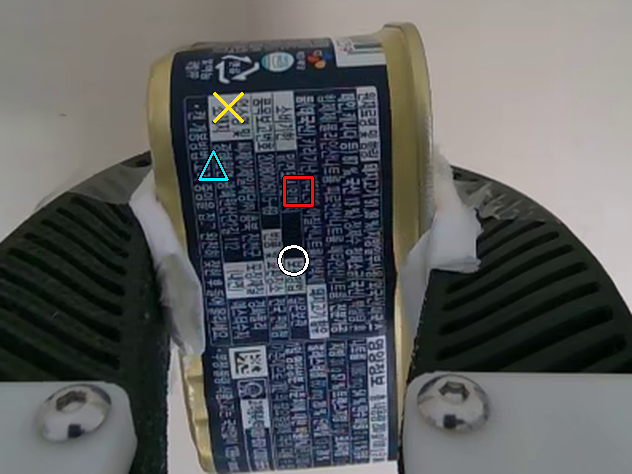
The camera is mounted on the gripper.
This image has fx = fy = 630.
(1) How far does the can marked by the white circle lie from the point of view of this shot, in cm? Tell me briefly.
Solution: Depth: 11.3 cm.
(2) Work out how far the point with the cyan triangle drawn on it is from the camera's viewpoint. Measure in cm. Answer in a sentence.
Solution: The point with the cyan triangle drawn on it sits about 10.1 cm away.
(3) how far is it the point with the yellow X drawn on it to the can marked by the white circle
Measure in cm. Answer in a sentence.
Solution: It's about 3.0 cm.
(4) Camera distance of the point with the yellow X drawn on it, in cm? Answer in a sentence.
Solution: The depth is 9.8 cm.
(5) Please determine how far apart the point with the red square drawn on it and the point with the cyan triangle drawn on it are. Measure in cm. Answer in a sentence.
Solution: I get 1.6 cm.
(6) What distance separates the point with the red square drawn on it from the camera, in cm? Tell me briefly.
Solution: Around 10.8 cm.
